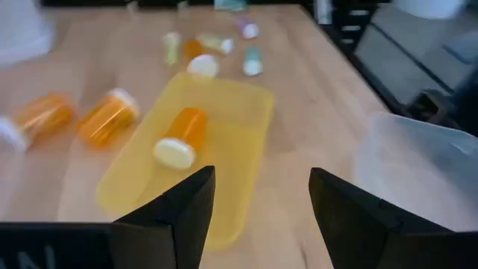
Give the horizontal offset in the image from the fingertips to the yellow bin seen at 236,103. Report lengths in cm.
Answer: Roughly 1.7 cm left for the yellow bin seen at 236,103.
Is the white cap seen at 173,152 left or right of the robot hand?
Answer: Left, I think.
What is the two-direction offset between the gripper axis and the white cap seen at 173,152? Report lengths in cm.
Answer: To center the white cap seen at 173,152 on the tool axis, the gripper moves 8.6 cm left and 5.3 cm down.
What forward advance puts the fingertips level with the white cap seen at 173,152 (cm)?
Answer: Something like 15.1 cm.
